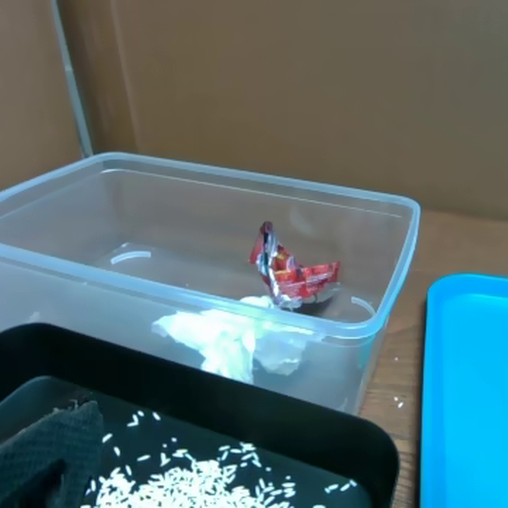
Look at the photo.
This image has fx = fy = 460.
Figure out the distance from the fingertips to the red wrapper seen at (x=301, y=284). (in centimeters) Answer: 25.0 centimeters
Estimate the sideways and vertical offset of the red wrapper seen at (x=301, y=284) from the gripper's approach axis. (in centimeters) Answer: 1.6 centimeters to the left and 9.9 centimeters down
